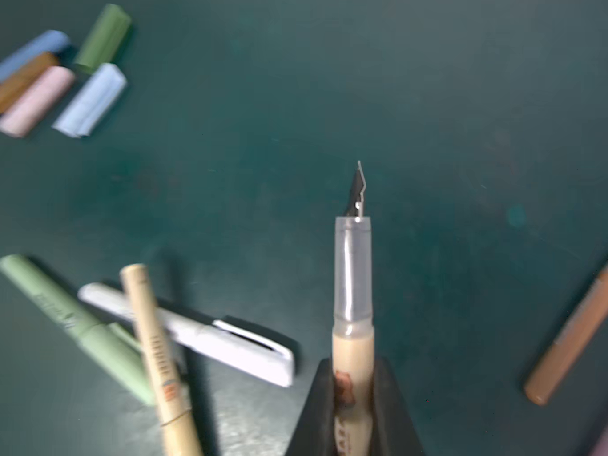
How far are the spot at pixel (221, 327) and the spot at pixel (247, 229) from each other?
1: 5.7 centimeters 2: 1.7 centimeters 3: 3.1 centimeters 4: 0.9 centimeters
1
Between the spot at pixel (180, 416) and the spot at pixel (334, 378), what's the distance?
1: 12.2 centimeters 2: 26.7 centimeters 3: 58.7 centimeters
1
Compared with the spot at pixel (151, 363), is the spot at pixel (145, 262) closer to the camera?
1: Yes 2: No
2
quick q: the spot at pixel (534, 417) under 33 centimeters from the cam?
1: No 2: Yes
2
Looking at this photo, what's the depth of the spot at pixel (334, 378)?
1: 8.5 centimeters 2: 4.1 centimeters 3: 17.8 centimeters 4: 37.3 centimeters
1
